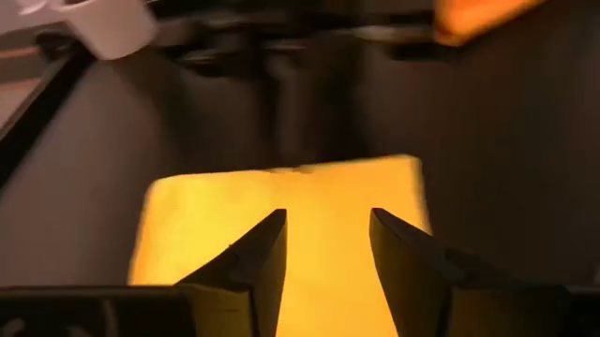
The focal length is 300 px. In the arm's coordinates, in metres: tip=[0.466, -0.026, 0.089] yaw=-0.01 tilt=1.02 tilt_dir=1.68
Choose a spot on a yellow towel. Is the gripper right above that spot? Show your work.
Yellow towel: pixel (204, 207)
Where the gripper would land: (349, 293)
Gap right in the image ≈ -0.106 m
Gap up in the image ≈ 0.071 m
Image right, in the arm's axes = (cos(yaw), sin(yaw)) = (cos(-0.01), sin(-0.01)) = (1.000, -0.010)
Image up, in the arm's axes = (-sin(yaw), cos(yaw)) = (0.010, 1.000)
Move = gap right * image right + gap up * image up = -0.106 * (1.000, -0.010) + 0.071 * (0.010, 1.000) = (-0.105, 0.072) m
Goal = tip + move = (0.466, -0.026) + (-0.105, 0.072) = (0.361, 0.046) m
Length of the move = sqrt((-0.105)^2 + 0.072^2) = 0.127 m
Lined up (within 0.02 m)? 0.127 >= 0.02, so no
